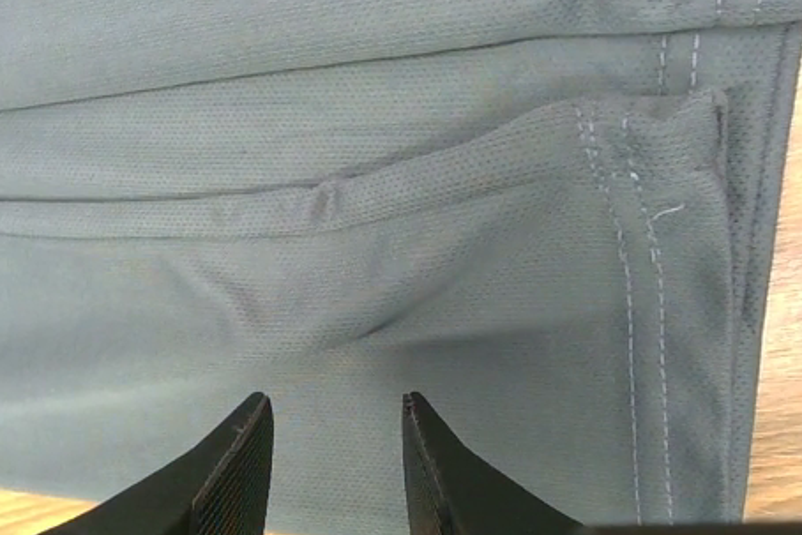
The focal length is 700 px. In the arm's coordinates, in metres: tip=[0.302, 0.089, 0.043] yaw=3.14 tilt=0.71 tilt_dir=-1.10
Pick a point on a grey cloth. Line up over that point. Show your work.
Grey cloth: pixel (147, 159)
Going straight down, the gripper lands at: (383, 365)
Offset right in the picture ≈ -0.067 m
Offset up in the picture ≈ 0.052 m
Picture right, in the arm's axes = (cos(yaw), sin(yaw)) = (cos(3.14), sin(3.14)) = (-1.000, 0.002)
Picture up, in the arm's axes = (-sin(yaw), cos(yaw)) = (-0.002, -1.000)
Move = offset right × picture right + offset up × picture up = -0.067 × (-1.000, 0.002) + 0.052 × (-0.002, -1.000) = (0.067, -0.052) m
New position = tip + move = (0.302, 0.089) + (0.067, -0.052) = (0.369, 0.037) m
Distance to move = √(0.067² + (-0.052)²) = 0.085 m
Lined up to begin with (within 0.02 m)? 0.085 ≥ 0.02, so no
